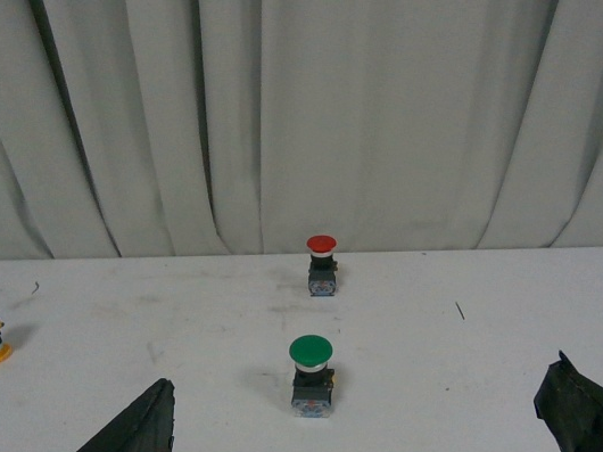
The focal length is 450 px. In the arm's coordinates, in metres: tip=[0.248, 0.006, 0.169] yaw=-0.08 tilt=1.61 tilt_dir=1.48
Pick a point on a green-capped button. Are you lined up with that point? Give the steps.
Green-capped button: pixel (312, 391)
Spot straight below the gripper: below the picture
Offset right in the picture ≈ -0.007 m
Offset up in the picture ≈ 0.235 m
Picture right, in the arm's axes = (cos(yaw), sin(yaw)) = (cos(-0.08), sin(-0.08)) = (0.997, -0.080)
Picture up, in the arm's axes = (-sin(yaw), cos(yaw)) = (0.080, 0.997)
Move = offset right × picture right + offset up × picture up = -0.007 × (0.997, -0.080) + 0.235 × (0.080, 0.997) = (0.012, 0.235) m
New position = tip + move = (0.248, 0.006) + (0.012, 0.235) = (0.260, 0.241) m
Length of the move = √(0.012² + 0.235²) = 0.235 m
Lined up (within 0.02 m)? 0.235 ≥ 0.02, so no
